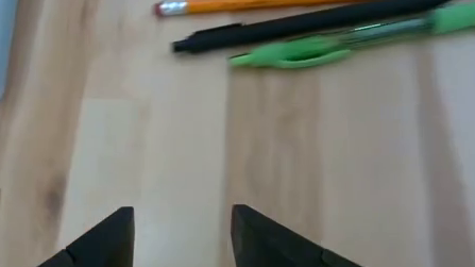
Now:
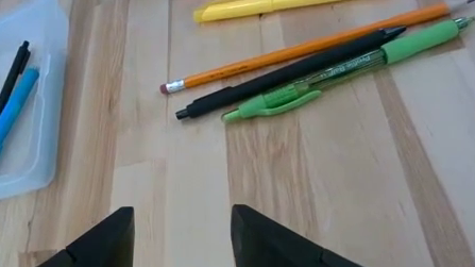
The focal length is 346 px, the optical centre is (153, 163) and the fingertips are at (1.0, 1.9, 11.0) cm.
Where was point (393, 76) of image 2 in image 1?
[435, 49]
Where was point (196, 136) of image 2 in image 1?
[191, 77]
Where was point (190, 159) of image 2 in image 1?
[182, 103]
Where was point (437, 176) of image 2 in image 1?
[458, 169]
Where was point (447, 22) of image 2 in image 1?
out of view
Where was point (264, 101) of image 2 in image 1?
[282, 50]
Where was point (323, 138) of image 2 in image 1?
[344, 107]
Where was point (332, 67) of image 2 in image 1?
[370, 24]
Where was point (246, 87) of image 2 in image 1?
[262, 28]
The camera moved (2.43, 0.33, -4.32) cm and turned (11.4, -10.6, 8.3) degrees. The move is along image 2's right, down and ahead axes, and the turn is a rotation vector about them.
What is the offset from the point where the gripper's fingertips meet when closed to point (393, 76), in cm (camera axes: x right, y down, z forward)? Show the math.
Same point in image 1: (435, 49)
Lens distortion: small
With the camera's turn undone = (435, 49) rotated by (-11.4, 10.6, -8.3) degrees = (519, 59)
Parallax in x = 519 - 393 = 126 px
Pixels from centre = 519 - 153 = 366 px
Depth = (focal length × move right - pixels from centre × move ahead) / parallax = (346 × 2.43 - 366 × (-4.32)) / 126 = (840.78 - (-1581.12)) / 126 = 2421.9 / 126 = 19.2 cm
Right of the camera ≈ 13.5 cm
Down from the camera ≈ -4.9 cm
Offset = (right, down, depth) - fingertips = (13.5, -4.9, 19.2) - (1.0, 1.9, 11.0) = (12.5, -6.8, 8.2) cm
If I closed now, would that point be between the fingertips? no
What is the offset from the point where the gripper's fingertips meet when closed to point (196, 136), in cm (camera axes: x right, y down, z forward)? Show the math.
Same point in image 1: (191, 77)
Lens distortion: small
With the camera's turn undone = (191, 77) rotated by (-11.4, 10.6, -8.3) degrees = (248, 137)
Parallax in x = 248 - 196 = 52 px
Pixels from centre = 248 - 153 = 95 px
Depth = (focal length × move right - pixels from centre × move ahead) / parallax = (346 × 2.43 - 95 × (-4.32)) / 52 = (840.78 - (-410.4)) / 52 = 1251.18 / 52 = 24.1 cm
Right of the camera = (x - centre x) × depth / focal length = (196 - 153) × 24.1 / 346 = 3.0 cm
Down from the camera = (y - centre y) × depth / focal length = (136 - 163) × 24.1 / 346 = -1.9 cm
Offset = (right, down, depth) - fingertips = (3.0, -1.9, 24.1) - (1.0, 1.9, 11.0) = (2.0, -3.8, 13.1) cm
If I closed now, would that point be between the fingertips? no
